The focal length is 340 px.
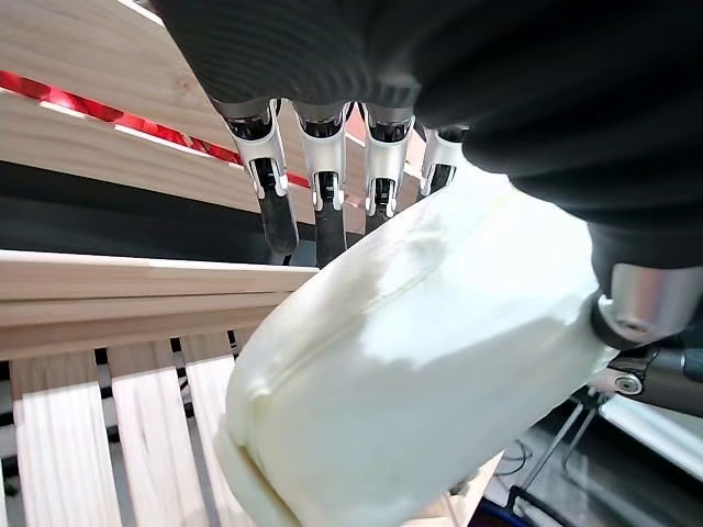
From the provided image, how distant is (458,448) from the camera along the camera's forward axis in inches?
4.46

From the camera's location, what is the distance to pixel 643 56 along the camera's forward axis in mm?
42

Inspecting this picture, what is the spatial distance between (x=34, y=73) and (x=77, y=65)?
2.6 centimetres

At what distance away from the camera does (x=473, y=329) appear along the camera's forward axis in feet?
0.369

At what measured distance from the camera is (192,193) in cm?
36.9

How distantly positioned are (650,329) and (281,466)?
118 mm

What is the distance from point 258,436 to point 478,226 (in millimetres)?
103

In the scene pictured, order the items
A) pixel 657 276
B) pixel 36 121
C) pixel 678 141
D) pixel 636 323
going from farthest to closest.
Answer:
pixel 36 121 > pixel 636 323 > pixel 657 276 > pixel 678 141

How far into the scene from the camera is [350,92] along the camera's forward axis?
0.083 meters

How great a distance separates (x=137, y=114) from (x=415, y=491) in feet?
1.081

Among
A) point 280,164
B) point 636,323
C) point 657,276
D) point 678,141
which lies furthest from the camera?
point 280,164

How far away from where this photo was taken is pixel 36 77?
0.227 meters

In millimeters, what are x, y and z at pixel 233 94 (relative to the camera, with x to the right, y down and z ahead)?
(-32, -48, 88)

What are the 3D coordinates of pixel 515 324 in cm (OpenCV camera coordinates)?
(5.3, 1.4, 11.7)

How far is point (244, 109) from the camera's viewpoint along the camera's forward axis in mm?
104

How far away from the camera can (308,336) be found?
108mm

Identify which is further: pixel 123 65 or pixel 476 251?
pixel 123 65

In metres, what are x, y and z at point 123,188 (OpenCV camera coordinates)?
(-0.222, -0.090, 0.326)

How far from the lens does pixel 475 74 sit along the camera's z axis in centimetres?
5.1

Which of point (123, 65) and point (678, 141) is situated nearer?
point (678, 141)

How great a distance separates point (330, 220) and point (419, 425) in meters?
0.107

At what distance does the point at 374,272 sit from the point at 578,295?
0.072 meters

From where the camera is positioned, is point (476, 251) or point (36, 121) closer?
point (476, 251)
